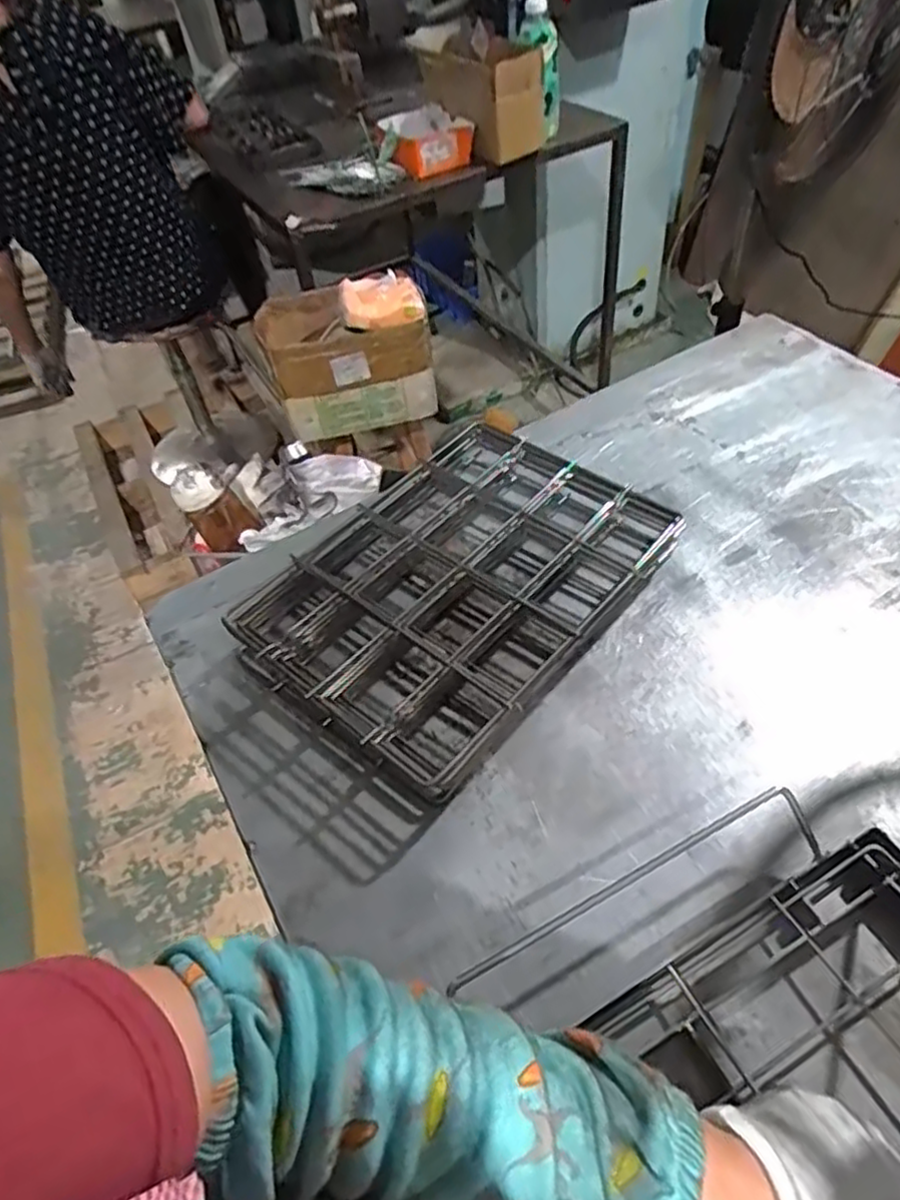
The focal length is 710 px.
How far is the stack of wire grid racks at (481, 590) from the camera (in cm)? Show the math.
Edges: (578, 463), (331, 735)
Real size ~ 31.0 cm
Apparent size = sqrt((578 - 331)**2 + (735 - 463)**2) = 367 px
Distance = focal length * real size / apparent size = 710 * 31.0 / 367 = 60.0 cm
